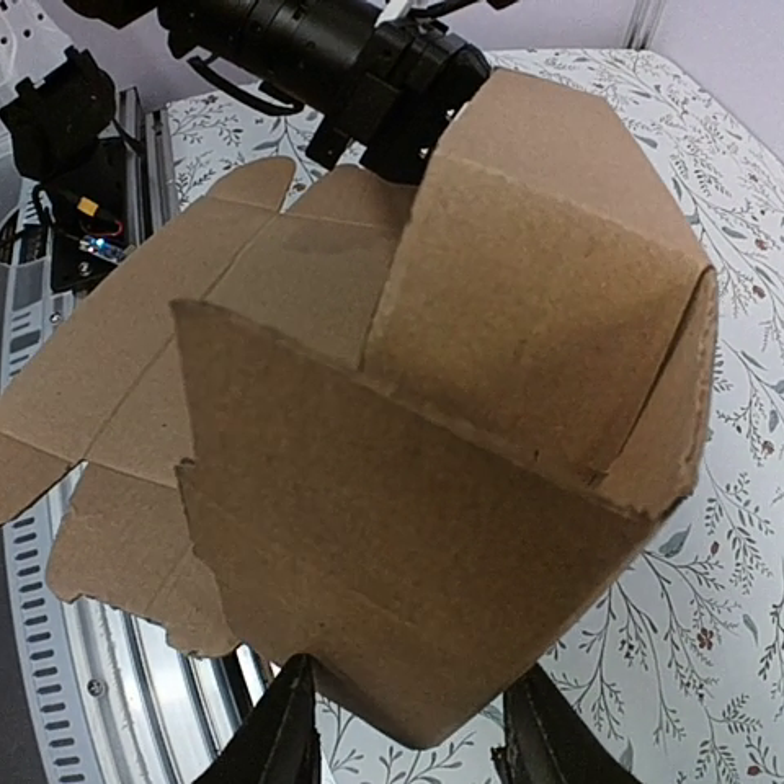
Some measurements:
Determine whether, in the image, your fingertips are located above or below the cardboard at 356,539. below
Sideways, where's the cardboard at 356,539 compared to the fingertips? 0.007 meters left
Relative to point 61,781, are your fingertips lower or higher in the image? higher
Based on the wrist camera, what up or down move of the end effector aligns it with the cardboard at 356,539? 0.040 meters up
